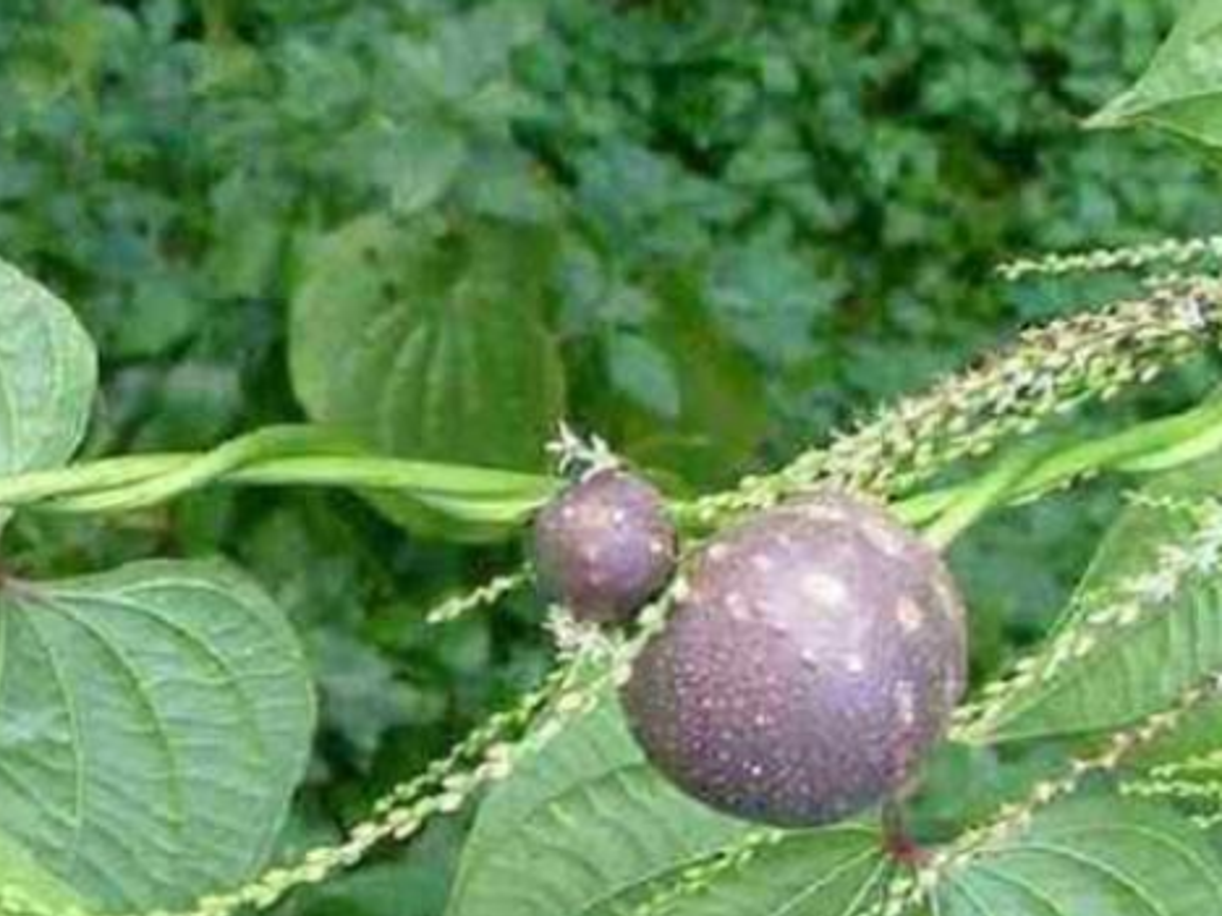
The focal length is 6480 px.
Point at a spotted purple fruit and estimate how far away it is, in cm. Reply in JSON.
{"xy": [804, 666], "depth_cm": 77.7}
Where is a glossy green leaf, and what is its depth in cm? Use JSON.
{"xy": [126, 721], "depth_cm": 98.4}
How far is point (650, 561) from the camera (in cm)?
79.9
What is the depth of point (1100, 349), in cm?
83.7
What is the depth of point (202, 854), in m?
0.97
